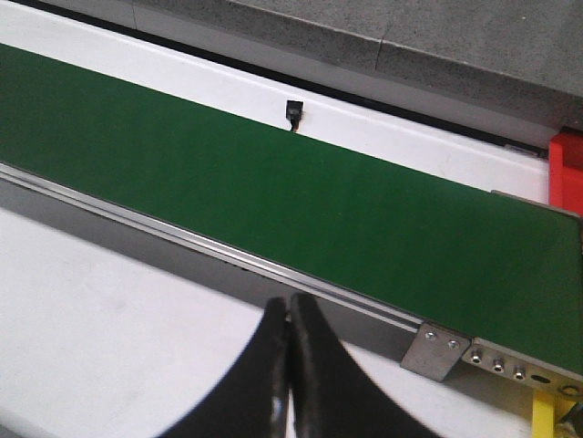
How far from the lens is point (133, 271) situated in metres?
0.402

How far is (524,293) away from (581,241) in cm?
8.6

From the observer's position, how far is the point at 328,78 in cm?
59.5

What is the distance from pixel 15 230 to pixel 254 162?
9.31 inches

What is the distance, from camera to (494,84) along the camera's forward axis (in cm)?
49.7

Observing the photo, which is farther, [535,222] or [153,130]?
[153,130]

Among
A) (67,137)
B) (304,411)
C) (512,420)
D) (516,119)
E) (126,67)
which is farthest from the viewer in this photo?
(126,67)

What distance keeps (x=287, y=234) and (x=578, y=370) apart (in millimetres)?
216

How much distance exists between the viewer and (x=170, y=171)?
38.8 cm

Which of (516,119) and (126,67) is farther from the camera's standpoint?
(126,67)

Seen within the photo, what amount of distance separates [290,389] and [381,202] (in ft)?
0.996

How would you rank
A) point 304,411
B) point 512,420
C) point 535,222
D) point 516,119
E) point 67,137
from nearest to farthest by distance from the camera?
point 304,411 < point 512,420 < point 535,222 < point 67,137 < point 516,119

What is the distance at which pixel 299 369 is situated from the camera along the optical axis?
0.086 m

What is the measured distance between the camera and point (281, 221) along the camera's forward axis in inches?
14.15

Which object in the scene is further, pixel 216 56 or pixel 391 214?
pixel 216 56

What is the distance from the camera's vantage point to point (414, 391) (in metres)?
0.348

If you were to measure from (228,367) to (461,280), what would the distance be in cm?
18.9

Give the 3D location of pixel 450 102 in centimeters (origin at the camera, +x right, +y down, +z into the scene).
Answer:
(19.7, -12.9, 55.0)

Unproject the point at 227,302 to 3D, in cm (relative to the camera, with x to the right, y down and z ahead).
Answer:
(-5.3, 8.1, 38.6)

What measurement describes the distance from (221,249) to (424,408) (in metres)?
0.194

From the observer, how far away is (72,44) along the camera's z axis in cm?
65.3

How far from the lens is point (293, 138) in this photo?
1.402ft

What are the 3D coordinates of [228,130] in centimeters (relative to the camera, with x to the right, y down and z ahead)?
(-5.8, -7.5, 43.0)
